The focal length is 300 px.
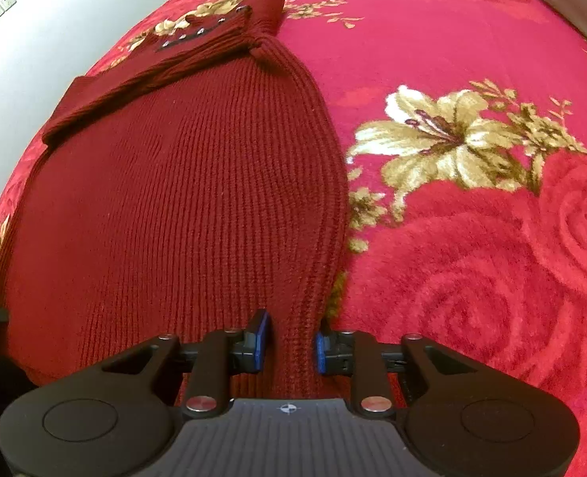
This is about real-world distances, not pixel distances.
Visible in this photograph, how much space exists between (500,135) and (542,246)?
0.094 metres

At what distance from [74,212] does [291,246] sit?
26.6cm

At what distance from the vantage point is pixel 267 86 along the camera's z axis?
25.9 centimetres

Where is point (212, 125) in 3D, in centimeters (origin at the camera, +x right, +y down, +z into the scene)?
(-7.3, -10.3, 25.3)

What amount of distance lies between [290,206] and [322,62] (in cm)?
18.4

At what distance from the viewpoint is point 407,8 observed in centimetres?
31.2

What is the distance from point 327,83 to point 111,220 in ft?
0.779

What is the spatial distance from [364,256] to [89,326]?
199mm

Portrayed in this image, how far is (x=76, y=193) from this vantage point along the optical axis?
286 mm

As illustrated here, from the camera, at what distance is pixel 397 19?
0.969 ft

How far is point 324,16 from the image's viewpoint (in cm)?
33.5

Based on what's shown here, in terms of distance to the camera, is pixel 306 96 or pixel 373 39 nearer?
pixel 306 96

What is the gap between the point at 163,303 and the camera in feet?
0.576

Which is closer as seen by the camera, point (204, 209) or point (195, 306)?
point (195, 306)

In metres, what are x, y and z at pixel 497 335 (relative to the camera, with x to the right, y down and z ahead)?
(0.114, 0.053, 0.130)

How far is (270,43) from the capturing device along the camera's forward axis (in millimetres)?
261

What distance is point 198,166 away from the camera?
233 millimetres

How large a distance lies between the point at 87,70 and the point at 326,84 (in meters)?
1.716

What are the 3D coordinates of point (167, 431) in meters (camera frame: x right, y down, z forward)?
(-0.024, 0.037, 0.045)

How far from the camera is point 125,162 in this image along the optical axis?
0.899 feet

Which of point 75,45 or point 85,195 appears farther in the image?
point 75,45

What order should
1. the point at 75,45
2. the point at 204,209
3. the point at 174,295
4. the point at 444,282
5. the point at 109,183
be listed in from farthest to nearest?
the point at 75,45, the point at 109,183, the point at 204,209, the point at 174,295, the point at 444,282

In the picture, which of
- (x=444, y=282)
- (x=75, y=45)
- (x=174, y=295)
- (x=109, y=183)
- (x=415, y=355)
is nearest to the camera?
(x=415, y=355)
